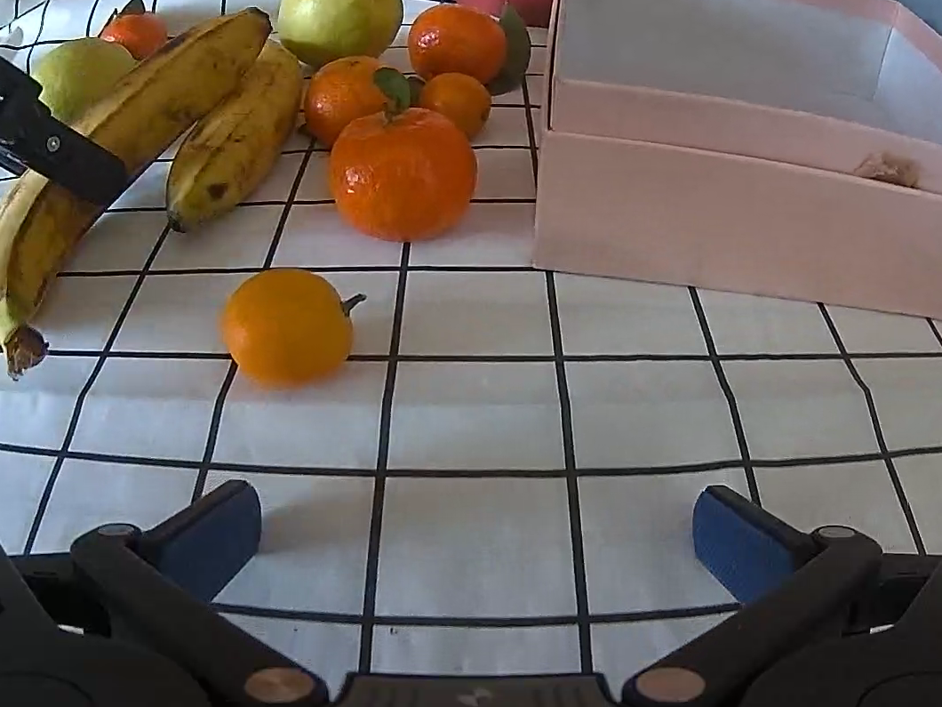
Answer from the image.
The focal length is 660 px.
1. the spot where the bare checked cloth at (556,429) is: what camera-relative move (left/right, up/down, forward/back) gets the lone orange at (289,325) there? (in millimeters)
Right by 68 mm, then down by 27 mm, then forward by 8 mm.
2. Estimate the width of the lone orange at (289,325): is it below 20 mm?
No.
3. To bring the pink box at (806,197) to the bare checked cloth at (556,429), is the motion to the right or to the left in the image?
Left.
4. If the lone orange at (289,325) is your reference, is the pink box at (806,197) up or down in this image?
Up.
